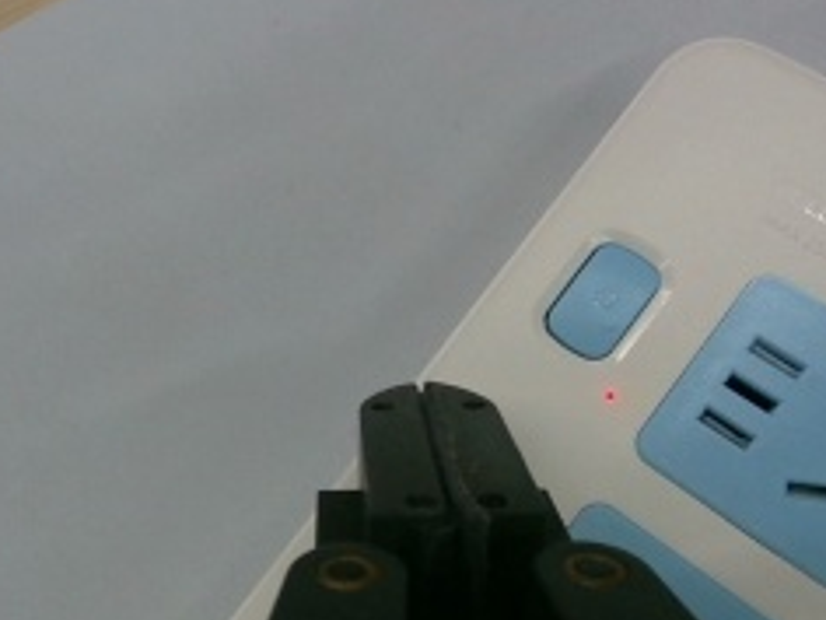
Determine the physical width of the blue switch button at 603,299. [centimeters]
1.1 cm

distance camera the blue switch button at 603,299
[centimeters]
11.5 cm

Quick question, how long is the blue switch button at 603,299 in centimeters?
1.8 cm

